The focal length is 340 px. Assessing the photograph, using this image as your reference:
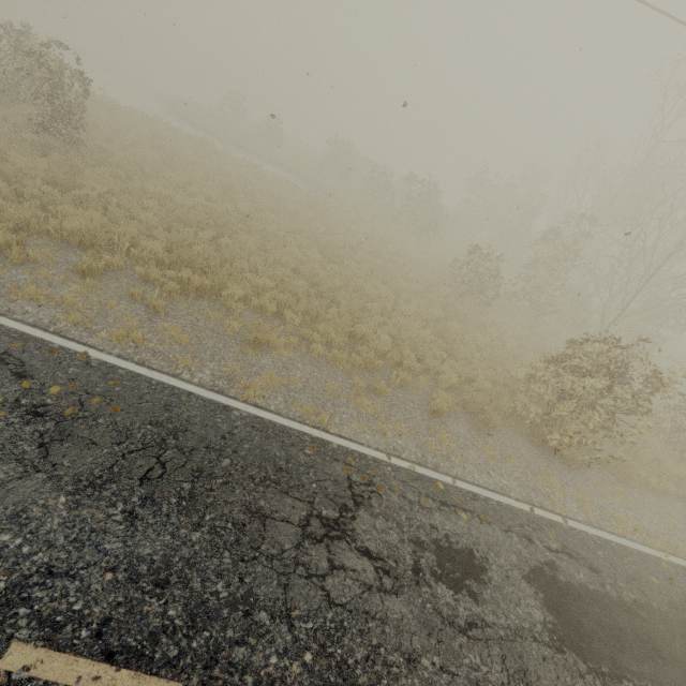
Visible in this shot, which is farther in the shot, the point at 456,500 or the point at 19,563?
the point at 456,500

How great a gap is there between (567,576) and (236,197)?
15.7 meters

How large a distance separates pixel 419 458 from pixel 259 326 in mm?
4771

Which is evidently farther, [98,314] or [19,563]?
[98,314]

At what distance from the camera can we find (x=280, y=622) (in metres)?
3.81

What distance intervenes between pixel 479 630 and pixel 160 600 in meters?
4.00

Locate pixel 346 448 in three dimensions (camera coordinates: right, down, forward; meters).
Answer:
(0.07, 1.94, 6.29)

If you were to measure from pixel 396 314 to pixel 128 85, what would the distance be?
1343 inches

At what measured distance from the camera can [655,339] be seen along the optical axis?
61.1 ft

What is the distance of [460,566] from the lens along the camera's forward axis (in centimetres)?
520

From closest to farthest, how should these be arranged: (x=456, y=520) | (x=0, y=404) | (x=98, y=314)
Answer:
(x=0, y=404)
(x=456, y=520)
(x=98, y=314)

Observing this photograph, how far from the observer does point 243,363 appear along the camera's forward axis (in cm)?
727

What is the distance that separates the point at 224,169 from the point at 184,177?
419cm

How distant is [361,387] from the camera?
816 centimetres

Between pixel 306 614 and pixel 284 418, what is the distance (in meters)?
3.00

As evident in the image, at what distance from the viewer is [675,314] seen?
16.9 m

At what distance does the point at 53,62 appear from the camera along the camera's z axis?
36.6ft

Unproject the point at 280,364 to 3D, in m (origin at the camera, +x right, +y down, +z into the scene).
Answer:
(-1.41, 0.49, 7.69)

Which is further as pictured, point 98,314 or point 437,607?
point 98,314

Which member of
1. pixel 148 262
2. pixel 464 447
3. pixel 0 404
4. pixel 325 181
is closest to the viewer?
pixel 0 404

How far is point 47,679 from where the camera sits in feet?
9.52

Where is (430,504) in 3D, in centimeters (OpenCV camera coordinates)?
(152, 280, 596)
